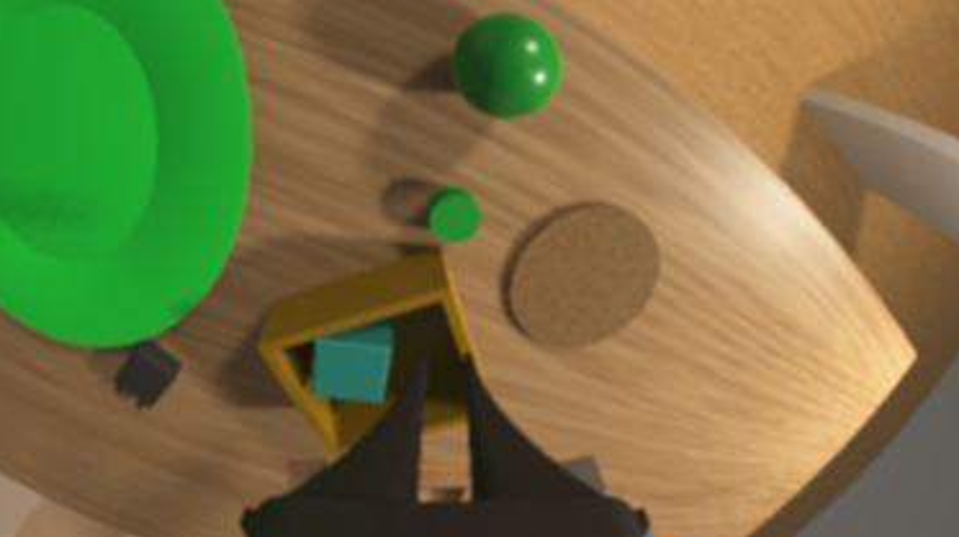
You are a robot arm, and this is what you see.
how much do we translate the arm in the plane at right angles to the fingers to target the charger
=> Left by 18.7 cm, then down by 6.6 cm.
Gripper needs to go left or right to reach the cube at (353, 363)?
=> Left.
With a tolerance of 5 cm, is the gripper pointed at the cap at (453, 214)?
=> Yes.
How big a vertical shift, in the gripper's own frame, aims the gripper at the ball?
=> Up by 9.4 cm.
What movement along the gripper's own three axes takes its tips to the plate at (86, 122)?
=> Left by 18.5 cm, then up by 8.9 cm, then forward by 6.7 cm.
how far the coaster at (584, 276) from gripper fingers
=> Around 13.2 cm.
